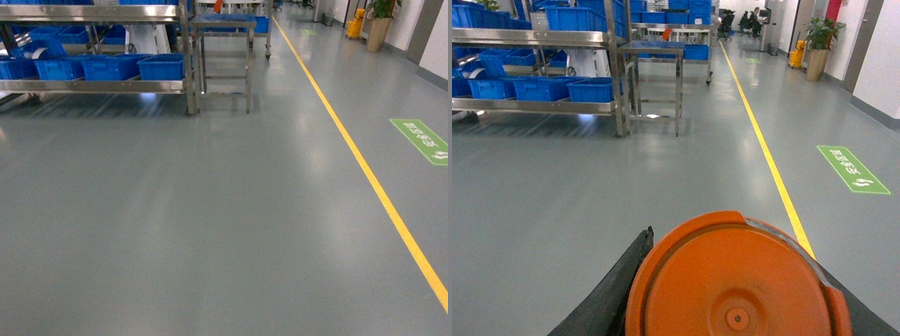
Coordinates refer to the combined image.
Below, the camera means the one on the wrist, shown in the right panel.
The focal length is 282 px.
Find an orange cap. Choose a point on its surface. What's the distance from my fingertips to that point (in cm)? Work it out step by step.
Where the fingertips would meet: at (706, 238), depth ≈ 10.1 cm
Orange cap: at (732, 281), depth ≈ 6.5 cm
Ahead = object depth - fingertip depth = 6.5 - 10.1 = -3.6 cm
Right of the fingertips ≈ 0.3 cm
Down from the fingertips ≈ 0.2 cm
Distance = √(ahead² + right² + down²) = √((-3.6)² + 0.3² + 0.2²) = 3.6 cm
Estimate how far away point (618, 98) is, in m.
2.485
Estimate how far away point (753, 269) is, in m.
0.066
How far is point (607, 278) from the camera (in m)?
0.069
